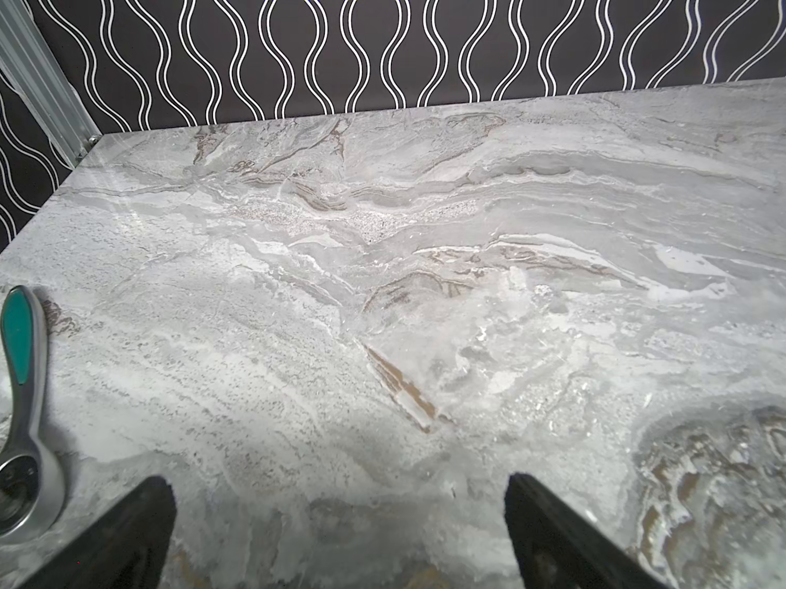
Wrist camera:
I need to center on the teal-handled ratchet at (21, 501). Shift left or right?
left
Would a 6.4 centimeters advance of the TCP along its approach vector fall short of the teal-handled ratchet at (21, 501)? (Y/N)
N
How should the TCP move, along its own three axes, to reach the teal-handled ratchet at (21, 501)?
12.9 centimeters left, 4.5 centimeters down, 3.0 centimeters forward
